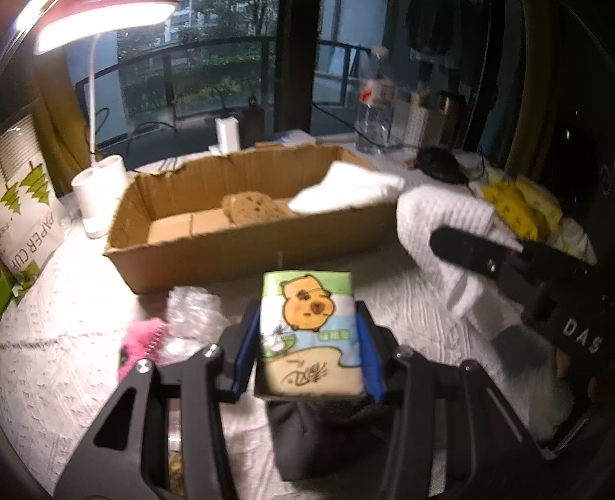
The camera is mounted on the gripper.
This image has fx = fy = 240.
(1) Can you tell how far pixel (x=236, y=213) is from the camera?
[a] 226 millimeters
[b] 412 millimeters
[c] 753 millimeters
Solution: [a] 226 millimeters
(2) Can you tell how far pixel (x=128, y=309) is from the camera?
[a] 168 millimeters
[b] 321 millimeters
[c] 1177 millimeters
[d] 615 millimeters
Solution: [a] 168 millimeters
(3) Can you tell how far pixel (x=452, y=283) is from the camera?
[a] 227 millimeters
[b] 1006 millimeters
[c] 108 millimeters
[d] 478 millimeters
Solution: [c] 108 millimeters
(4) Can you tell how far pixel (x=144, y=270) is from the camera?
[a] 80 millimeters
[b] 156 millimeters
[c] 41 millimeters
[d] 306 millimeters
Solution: [b] 156 millimeters
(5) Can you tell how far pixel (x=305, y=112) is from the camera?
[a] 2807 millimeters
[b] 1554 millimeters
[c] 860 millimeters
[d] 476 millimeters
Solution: [d] 476 millimeters
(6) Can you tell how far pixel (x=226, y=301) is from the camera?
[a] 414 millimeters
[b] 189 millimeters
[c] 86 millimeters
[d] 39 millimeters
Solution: [b] 189 millimeters
